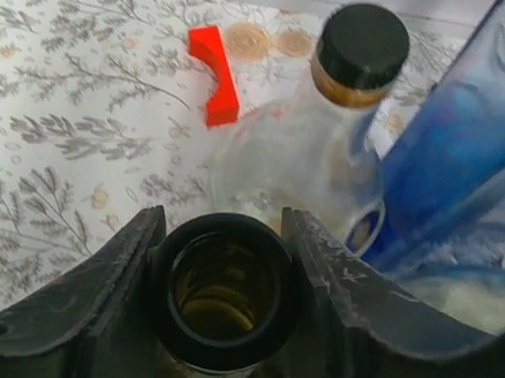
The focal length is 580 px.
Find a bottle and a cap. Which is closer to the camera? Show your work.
Bottle: at (294, 158), depth: about 24.7 cm
Cap: at (361, 46), depth: about 18.0 cm
Compare the depths: 18.0 < 24.7
Closer to the camera: cap
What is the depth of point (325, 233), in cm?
12.2
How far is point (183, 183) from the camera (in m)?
0.427
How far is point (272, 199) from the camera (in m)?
0.264
